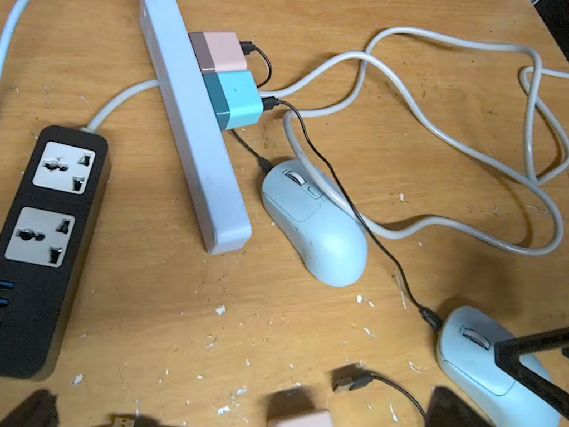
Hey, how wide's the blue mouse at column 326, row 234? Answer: ~1.7 inches
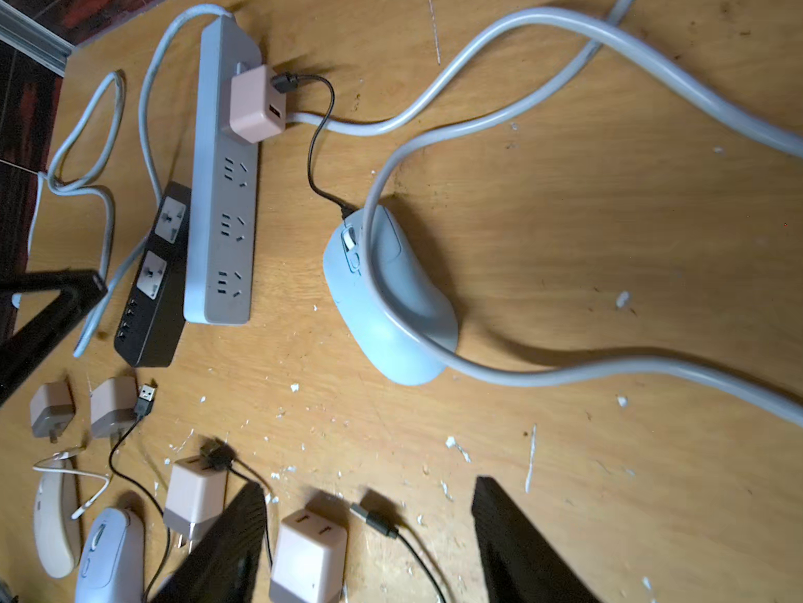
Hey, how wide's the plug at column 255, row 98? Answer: ~1.6 inches
